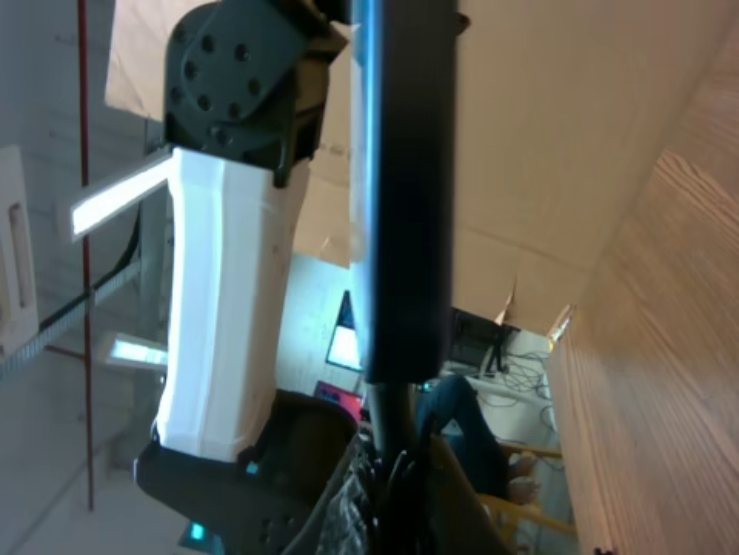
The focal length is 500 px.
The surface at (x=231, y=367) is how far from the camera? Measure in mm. approx. 278 mm
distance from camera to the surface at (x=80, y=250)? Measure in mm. approx. 3641 mm
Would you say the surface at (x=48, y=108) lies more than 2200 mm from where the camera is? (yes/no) yes
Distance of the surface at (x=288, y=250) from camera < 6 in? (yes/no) no
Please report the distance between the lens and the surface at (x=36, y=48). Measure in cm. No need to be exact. approx. 297 cm
